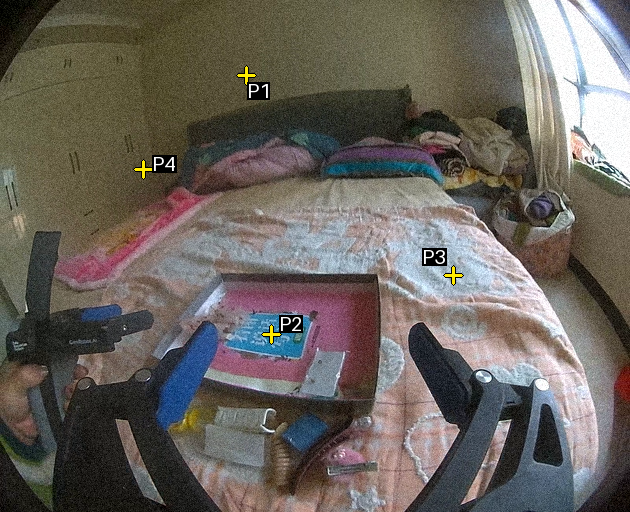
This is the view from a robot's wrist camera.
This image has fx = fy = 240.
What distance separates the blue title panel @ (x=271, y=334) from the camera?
0.34 m
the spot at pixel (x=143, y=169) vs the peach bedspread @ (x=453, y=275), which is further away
the spot at pixel (x=143, y=169)
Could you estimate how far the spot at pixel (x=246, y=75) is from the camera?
1.81 m
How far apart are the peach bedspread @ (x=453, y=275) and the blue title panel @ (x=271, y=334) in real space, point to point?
0.34 m
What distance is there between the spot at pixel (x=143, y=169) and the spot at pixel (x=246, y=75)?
1.58 m
